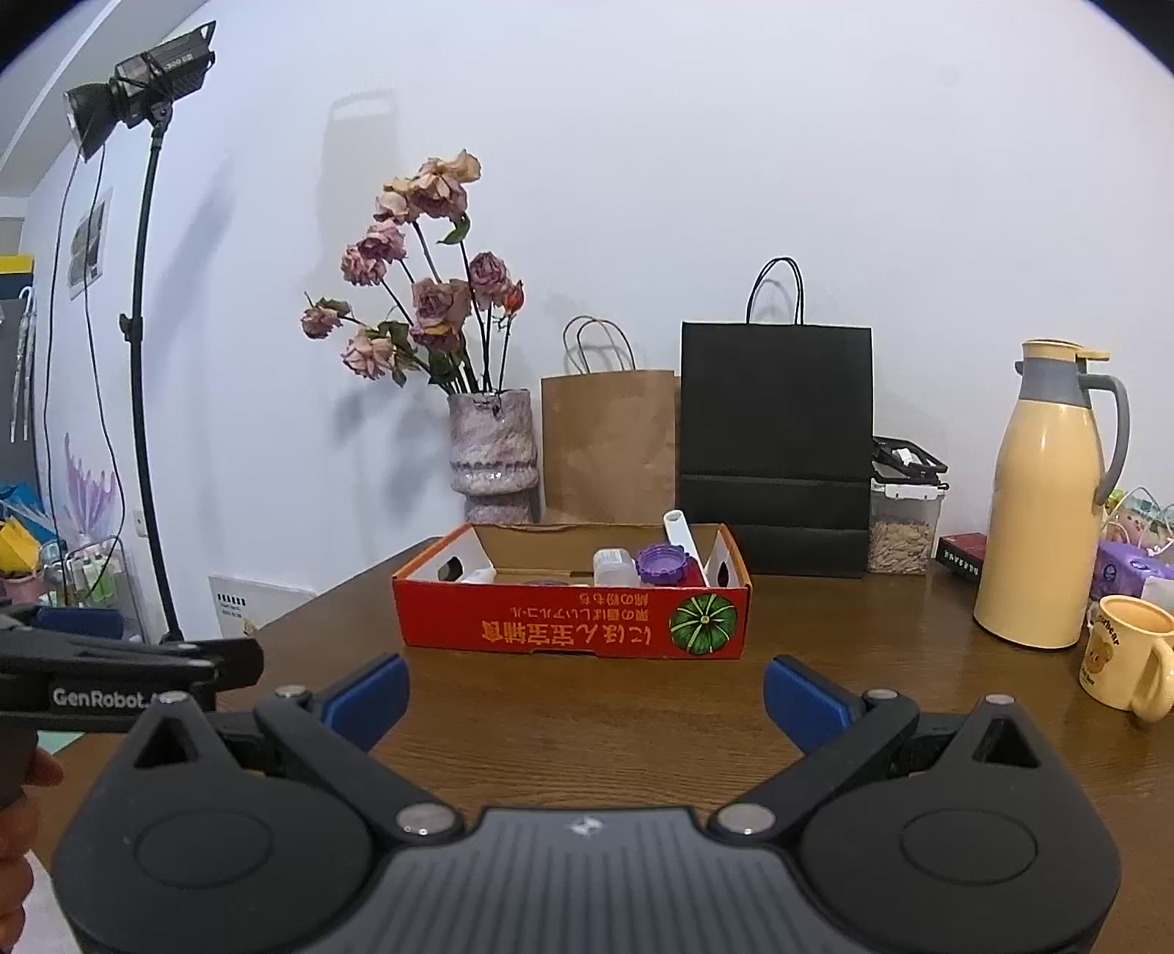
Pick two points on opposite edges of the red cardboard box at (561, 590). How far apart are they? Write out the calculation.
Real span ~ 32.8 cm
Opposite edges: (392, 590), (751, 592)
Span in pixels = sqrt((751 - 392)**2 + (592 - 590)**2) = 359 px
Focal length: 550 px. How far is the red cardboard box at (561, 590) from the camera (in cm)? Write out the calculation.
Distance from the camera = focal length * real span / span in pixels = 550 * 32.8 / 359 = 50.3 cm
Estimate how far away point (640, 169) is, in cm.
70.7
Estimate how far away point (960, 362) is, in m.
0.653
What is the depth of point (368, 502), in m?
0.986
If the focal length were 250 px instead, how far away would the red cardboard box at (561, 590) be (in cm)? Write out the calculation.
Distance from the camera = focal length * real span / span in pixels = 250 * 32.8 / 359 = 22.8 cm
